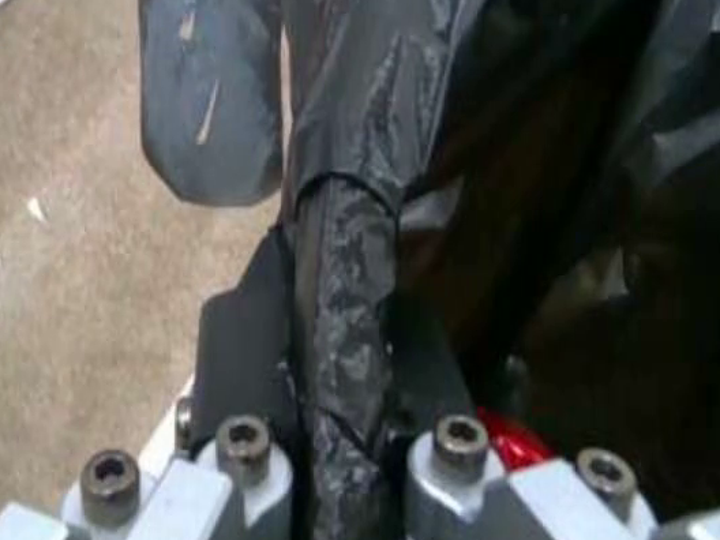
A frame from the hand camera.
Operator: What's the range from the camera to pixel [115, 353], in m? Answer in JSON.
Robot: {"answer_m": 0.643}
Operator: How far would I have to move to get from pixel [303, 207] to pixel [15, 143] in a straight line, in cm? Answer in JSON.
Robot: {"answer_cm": 67.0}
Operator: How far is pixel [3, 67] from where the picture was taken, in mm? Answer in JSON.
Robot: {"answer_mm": 701}
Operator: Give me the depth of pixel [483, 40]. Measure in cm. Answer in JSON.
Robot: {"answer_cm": 13.6}
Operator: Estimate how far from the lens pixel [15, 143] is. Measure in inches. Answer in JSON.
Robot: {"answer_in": 26.4}
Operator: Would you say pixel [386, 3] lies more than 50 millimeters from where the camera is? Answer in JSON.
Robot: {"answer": true}
